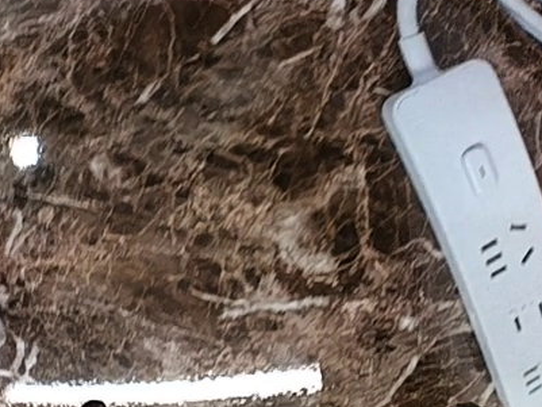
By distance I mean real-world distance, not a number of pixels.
Prompt: If I drew a straight line from pixel (x=398, y=203) to pixel (x=260, y=237), how long would it be?
Response: Roughly 2.4 inches.

Prompt: From where the camera stands, is pixel (x=260, y=237) or pixel (x=468, y=69) closer?
Response: pixel (x=468, y=69)

Prompt: Which one is deeper in the image, pixel (x=434, y=358) or pixel (x=477, y=104)?
Response: The farther one is pixel (x=434, y=358).

Prompt: Can you tell if pixel (x=130, y=211) is more than 14 inches away from the camera? Yes or no?
Response: No

Prompt: What's the depth of pixel (x=68, y=273) in this frame?
Response: Approximately 7.8 inches.

Prompt: Distance from pixel (x=434, y=358) to pixel (x=468, y=69)?
Response: Just about 5.4 inches.

Prompt: Is pixel (x=398, y=203) at less than 3.8 inches from the camera? Yes or no?
Response: No

